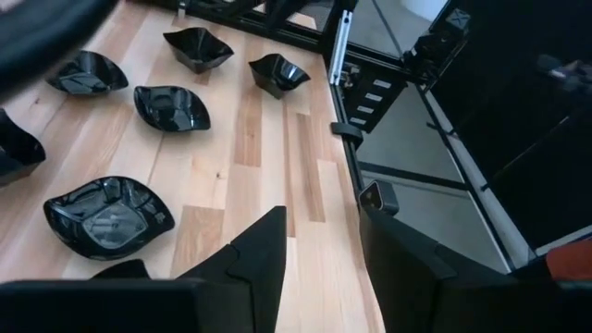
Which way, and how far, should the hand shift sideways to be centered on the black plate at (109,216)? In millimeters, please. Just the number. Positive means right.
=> -188
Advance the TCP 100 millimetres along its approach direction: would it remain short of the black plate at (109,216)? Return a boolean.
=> true
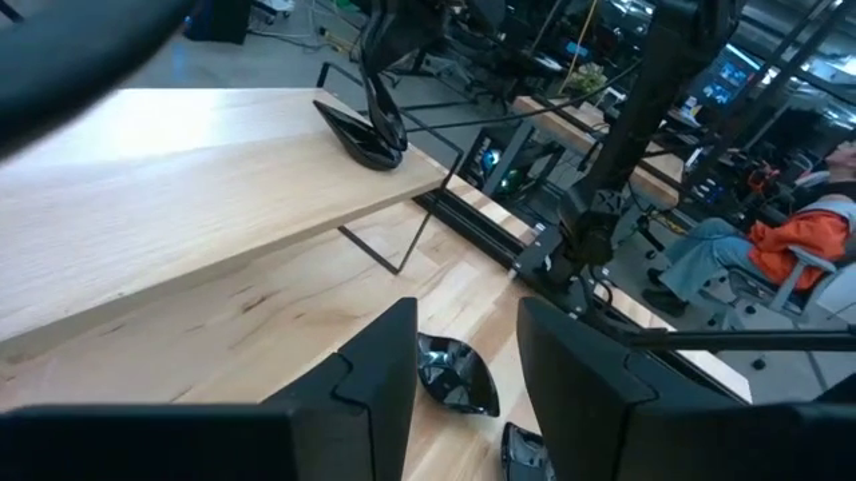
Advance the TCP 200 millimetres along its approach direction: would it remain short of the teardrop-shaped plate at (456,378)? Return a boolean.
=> true
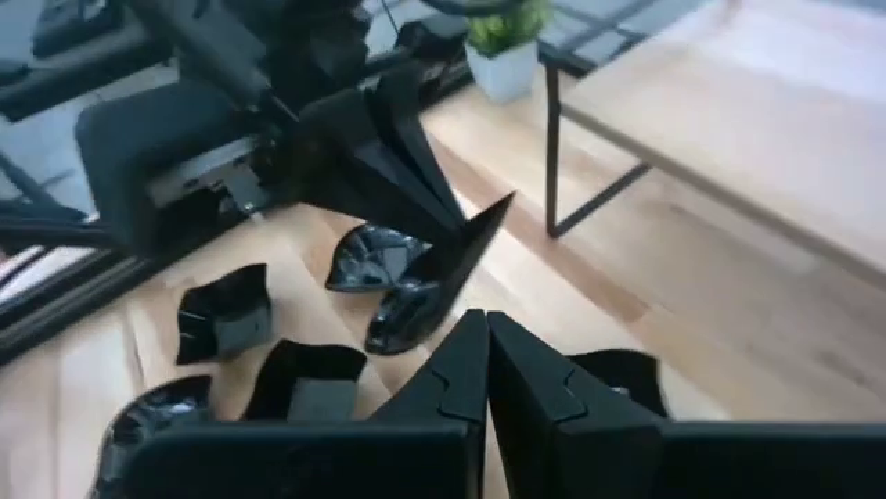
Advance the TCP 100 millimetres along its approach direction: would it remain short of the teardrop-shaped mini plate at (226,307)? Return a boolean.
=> true
